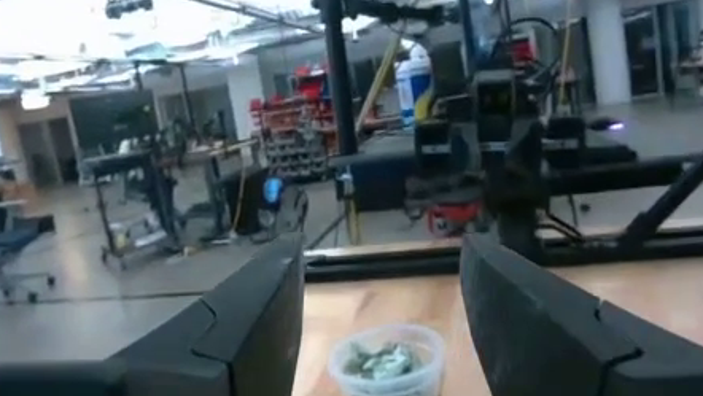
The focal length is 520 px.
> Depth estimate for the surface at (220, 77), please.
About 4340 mm.
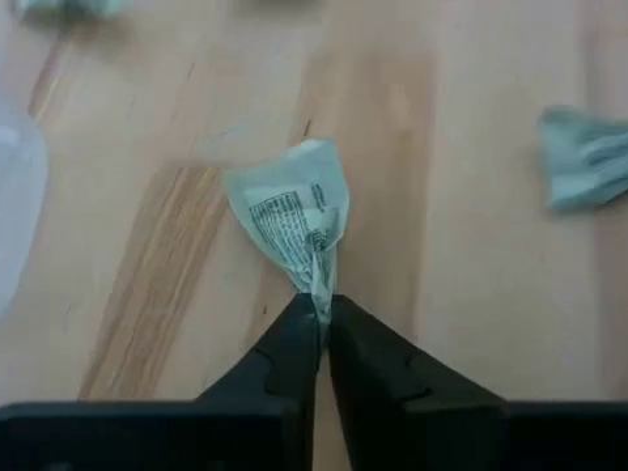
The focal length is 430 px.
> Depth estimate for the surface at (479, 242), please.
About 119 mm.
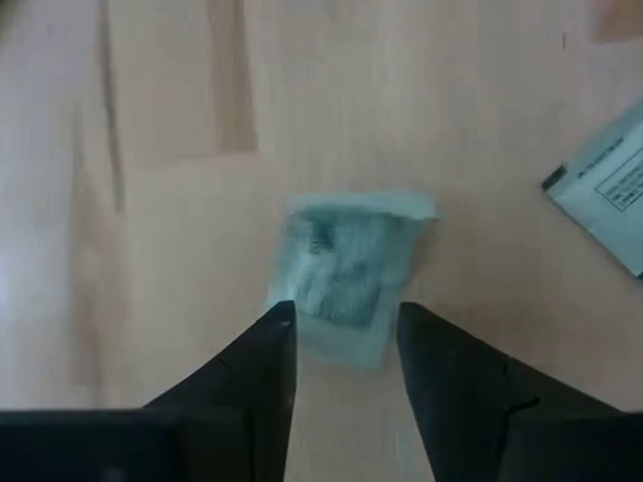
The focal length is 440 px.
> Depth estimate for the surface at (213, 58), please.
About 124 mm.
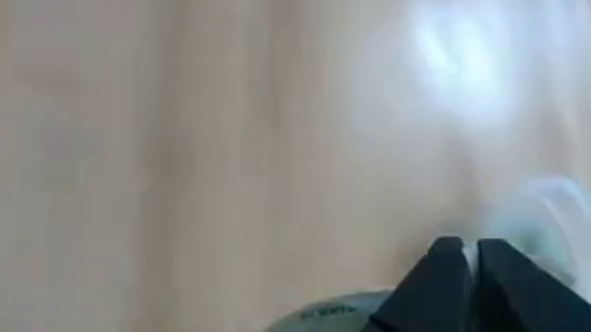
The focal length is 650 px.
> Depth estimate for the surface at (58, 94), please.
About 214 mm.
